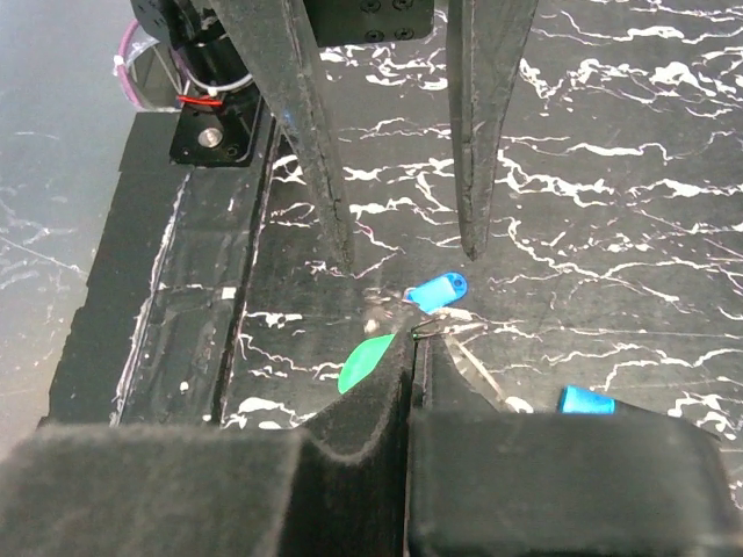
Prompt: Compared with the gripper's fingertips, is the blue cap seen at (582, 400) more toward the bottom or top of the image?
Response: bottom

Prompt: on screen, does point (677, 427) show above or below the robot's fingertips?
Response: below

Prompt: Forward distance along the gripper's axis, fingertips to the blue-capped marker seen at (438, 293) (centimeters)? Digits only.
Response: 15.3

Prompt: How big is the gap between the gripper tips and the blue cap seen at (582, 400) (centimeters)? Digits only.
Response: 21.9

